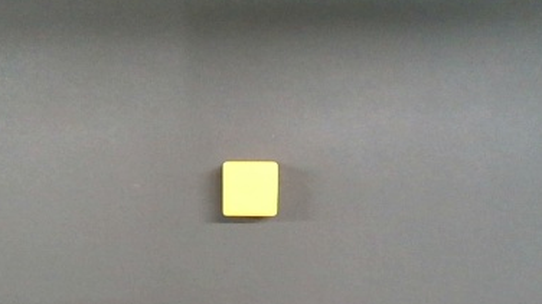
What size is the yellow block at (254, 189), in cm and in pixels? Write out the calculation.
Actual size ~ 5.0 cm
Opposite edges: (222, 189), (277, 189)
Size in pixels = 277 - 222 = 55 px
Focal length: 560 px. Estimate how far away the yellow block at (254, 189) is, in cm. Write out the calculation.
Depth = focal length * actual size / size in pixels = 560 * 5.0 / 55 = 50.9 cm
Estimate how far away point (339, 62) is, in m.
0.542
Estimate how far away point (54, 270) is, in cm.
58.2
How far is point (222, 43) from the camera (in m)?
0.544
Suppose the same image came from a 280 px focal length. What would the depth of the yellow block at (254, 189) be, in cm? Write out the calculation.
Depth = focal length * actual size / size in pixels = 280 * 5.0 / 55 = 25.5 cm
